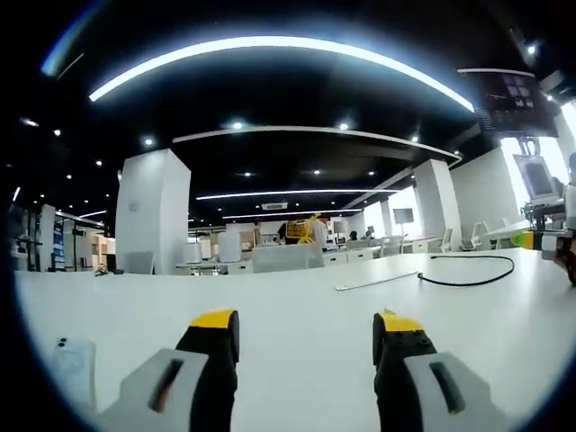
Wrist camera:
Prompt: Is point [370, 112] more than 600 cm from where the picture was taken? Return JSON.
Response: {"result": false}

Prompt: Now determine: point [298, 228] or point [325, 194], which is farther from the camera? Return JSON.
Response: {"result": "point [325, 194]"}

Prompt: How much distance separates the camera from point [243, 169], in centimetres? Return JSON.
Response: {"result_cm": 403}

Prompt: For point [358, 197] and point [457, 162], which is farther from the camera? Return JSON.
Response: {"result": "point [358, 197]"}

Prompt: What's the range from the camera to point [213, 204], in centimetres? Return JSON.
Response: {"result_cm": 535}

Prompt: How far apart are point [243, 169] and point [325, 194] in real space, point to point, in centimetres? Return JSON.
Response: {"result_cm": 258}

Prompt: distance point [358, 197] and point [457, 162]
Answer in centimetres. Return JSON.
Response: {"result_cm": 329}

